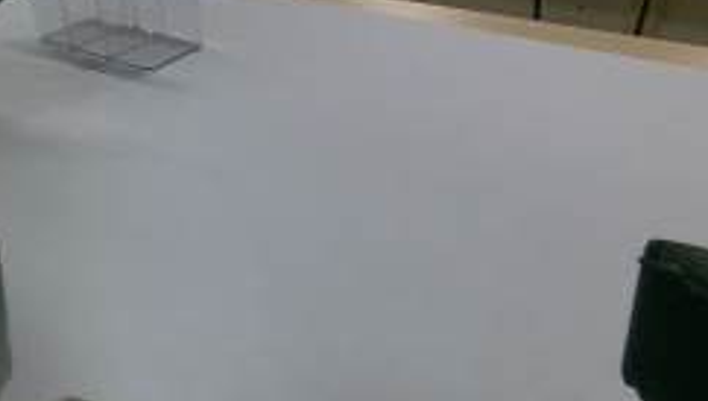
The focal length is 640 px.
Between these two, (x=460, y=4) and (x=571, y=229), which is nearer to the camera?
(x=571, y=229)

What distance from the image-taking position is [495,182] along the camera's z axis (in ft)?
1.054

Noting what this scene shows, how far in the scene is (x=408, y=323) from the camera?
9.43 inches

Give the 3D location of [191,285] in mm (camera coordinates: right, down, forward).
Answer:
(-66, 34, 251)

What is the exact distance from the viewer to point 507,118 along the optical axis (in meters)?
0.378

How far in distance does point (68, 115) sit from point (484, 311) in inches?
10.65

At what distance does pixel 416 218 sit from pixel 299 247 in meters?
0.056

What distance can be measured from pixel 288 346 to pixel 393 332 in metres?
0.039

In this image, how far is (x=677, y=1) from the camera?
1.468 metres

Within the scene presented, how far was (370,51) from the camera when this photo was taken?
45.9cm

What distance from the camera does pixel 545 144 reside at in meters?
0.353

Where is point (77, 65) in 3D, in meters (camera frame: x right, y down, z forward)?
(-0.198, -0.097, 0.434)

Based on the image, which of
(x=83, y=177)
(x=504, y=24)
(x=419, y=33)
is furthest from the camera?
(x=504, y=24)

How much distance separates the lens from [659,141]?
35.9 cm

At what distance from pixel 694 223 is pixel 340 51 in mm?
252

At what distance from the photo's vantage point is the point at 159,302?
24.2 cm

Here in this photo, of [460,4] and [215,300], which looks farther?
[460,4]

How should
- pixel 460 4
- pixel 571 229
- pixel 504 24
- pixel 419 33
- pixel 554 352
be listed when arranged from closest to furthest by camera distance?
pixel 554 352
pixel 571 229
pixel 419 33
pixel 504 24
pixel 460 4

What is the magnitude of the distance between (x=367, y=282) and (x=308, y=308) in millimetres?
27

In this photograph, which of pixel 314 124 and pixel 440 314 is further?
pixel 314 124

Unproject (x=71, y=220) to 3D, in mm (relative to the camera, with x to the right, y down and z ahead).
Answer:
(-132, 10, 283)

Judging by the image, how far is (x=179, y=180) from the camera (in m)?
0.314

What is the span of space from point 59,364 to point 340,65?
287mm
